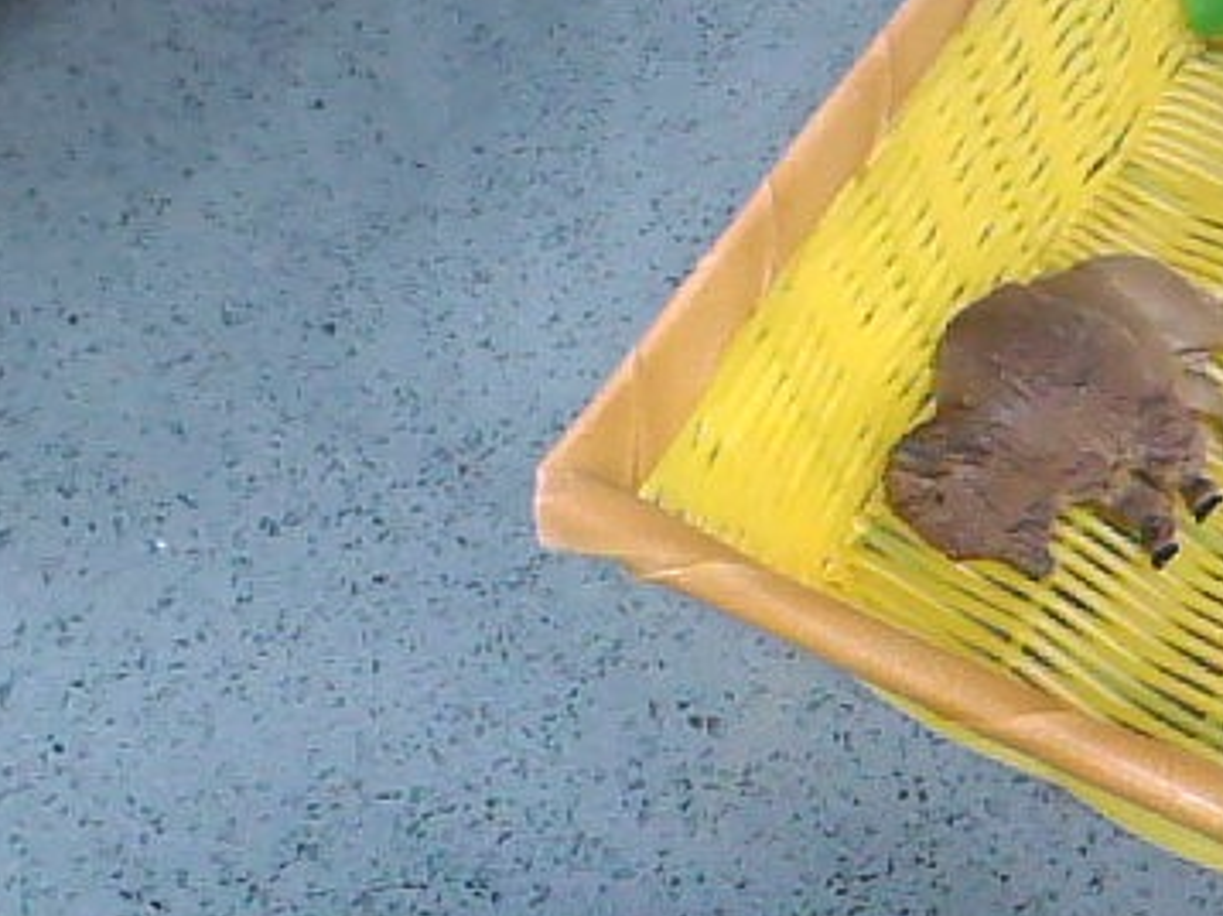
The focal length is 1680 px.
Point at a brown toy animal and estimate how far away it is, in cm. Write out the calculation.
Position in the image: (1074, 415)
Opposite edges: (944, 338), (1212, 509)
Apparent size = √((1212 − 944)² + (509 − 338)²) = 318 px
Actual size ≈ 6.0 cm
Depth = focal length × actual size ÷ apparent size = 1680 × 6.0 ÷ 318 = 31.7 cm
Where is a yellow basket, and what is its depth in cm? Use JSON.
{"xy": [1074, 757], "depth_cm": 24.1}
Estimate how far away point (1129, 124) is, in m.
0.382
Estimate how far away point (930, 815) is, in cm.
30.9
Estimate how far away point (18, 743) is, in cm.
31.4
